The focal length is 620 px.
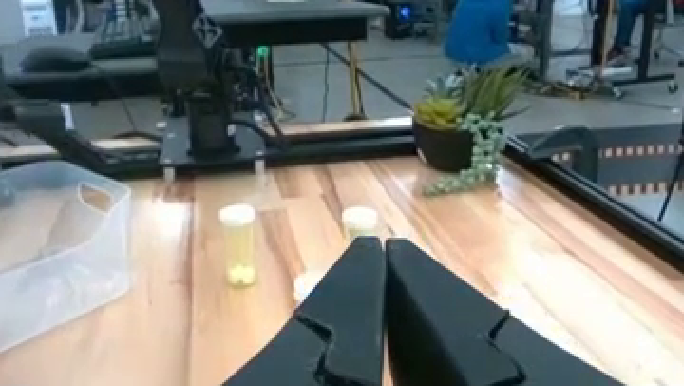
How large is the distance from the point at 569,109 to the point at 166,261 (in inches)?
183.84

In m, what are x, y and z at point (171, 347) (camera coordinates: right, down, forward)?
(-0.119, 0.107, 0.431)

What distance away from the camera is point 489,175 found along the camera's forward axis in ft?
2.36

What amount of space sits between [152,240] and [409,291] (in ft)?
1.78

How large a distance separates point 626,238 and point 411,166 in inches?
11.03

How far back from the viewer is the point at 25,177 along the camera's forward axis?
0.55 m

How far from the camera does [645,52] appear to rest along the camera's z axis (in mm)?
4834

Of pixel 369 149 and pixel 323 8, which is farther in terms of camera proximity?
pixel 323 8

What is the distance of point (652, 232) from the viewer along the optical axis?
1.836 ft

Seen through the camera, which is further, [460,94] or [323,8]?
[323,8]

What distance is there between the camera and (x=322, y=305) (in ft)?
0.26

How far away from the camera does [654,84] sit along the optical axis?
17.036 ft

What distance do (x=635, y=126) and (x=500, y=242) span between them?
4222 mm

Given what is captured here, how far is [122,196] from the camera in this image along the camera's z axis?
19.00 inches

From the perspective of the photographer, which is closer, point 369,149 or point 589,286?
point 589,286

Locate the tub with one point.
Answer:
(12, 267)

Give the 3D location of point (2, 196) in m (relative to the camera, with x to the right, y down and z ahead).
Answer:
(-0.310, 0.003, 0.551)

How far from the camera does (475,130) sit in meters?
0.72
